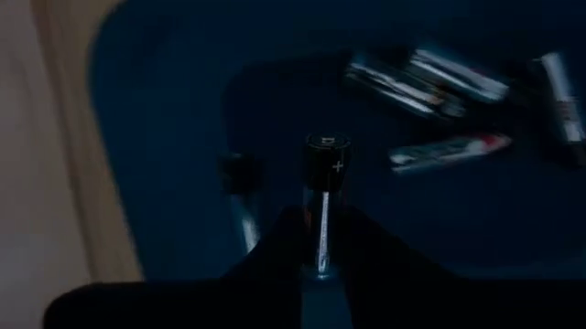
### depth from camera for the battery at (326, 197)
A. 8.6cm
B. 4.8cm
A

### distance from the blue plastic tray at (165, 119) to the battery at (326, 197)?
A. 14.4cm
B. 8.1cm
B

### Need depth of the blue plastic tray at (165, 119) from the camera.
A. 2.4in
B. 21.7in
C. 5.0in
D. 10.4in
C

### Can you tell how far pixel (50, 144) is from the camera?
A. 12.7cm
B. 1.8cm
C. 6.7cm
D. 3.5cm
A

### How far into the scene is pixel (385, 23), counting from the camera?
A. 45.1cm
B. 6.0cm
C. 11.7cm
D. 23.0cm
C

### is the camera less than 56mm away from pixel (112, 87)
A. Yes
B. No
B

